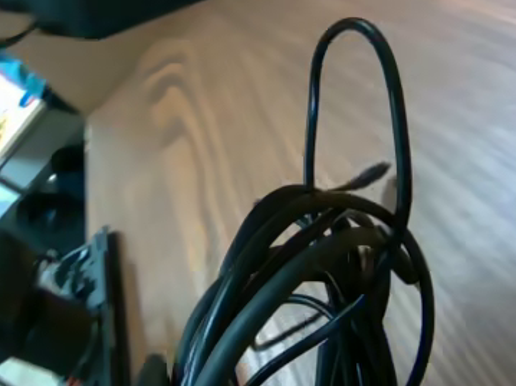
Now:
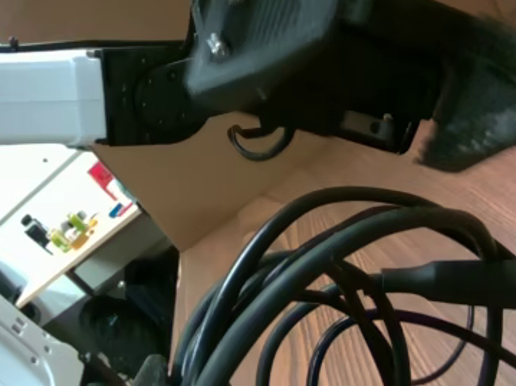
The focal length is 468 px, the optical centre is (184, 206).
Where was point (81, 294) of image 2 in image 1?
[12, 197]
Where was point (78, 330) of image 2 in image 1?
[18, 232]
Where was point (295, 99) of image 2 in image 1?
moved
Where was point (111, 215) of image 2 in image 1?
[20, 106]
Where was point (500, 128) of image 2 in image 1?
moved
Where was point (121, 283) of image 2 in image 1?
[52, 177]
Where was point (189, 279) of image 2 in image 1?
[97, 140]
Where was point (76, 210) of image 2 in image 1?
out of view
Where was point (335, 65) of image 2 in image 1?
out of view
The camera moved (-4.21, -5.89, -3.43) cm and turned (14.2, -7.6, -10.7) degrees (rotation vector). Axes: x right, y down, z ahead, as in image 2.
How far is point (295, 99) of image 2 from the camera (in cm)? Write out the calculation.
In image 1: it moved, so can't triangulate
Depth by eye ≈ 20.4 cm
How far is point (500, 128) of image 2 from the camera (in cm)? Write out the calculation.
In image 1: it moved, so can't triangulate
Depth by eye ≈ 17.2 cm
